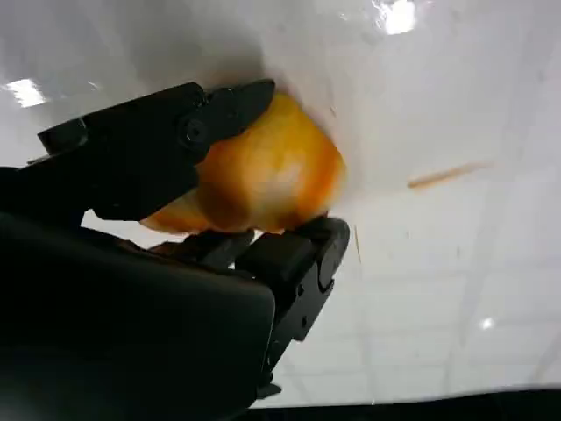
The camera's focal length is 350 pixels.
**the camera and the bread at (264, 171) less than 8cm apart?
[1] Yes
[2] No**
2

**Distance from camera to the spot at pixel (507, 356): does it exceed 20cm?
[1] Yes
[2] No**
1

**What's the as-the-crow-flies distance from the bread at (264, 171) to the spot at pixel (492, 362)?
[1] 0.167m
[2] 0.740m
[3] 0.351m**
3

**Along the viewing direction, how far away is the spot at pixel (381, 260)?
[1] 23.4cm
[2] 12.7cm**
1

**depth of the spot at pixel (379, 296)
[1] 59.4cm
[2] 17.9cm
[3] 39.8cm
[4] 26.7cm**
4

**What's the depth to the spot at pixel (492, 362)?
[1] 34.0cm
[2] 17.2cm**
1

